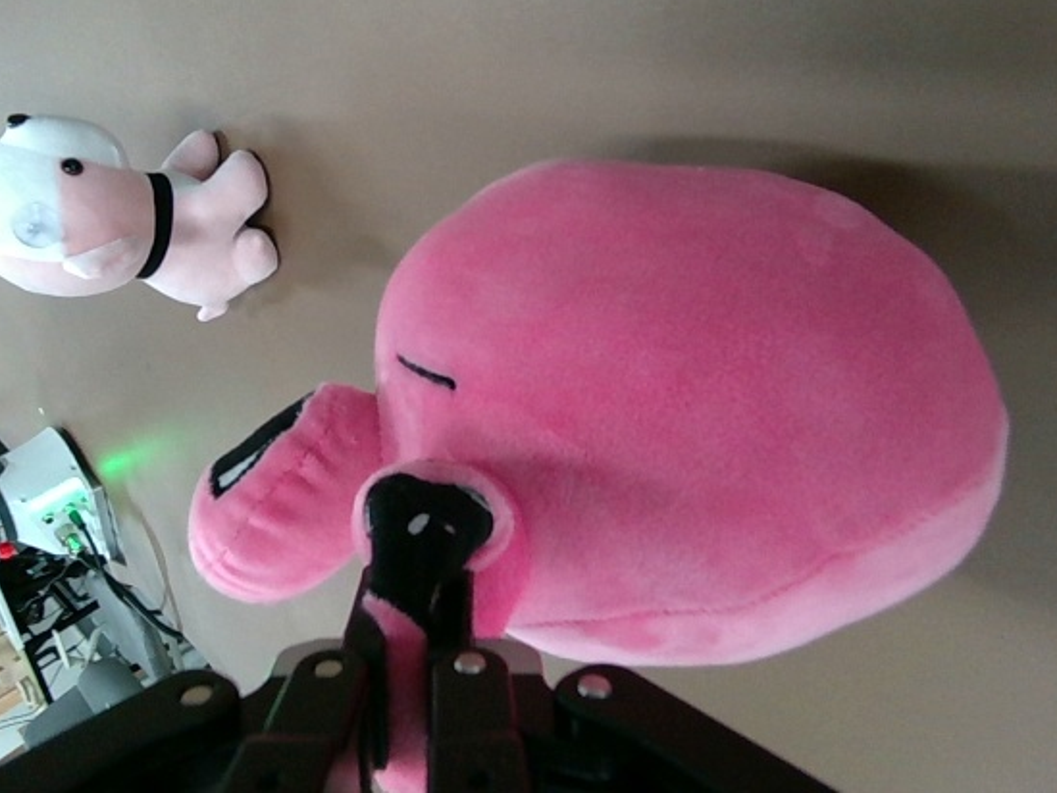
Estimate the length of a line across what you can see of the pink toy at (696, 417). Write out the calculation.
True size ≈ 18.1 cm
Edge pixels: (313, 393), (1006, 438)
Size in the image = √((1006 − 313)² + (438 − 393)²) = 694 px
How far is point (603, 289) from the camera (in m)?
0.190
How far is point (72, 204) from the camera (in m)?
0.428
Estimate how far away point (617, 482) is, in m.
0.174
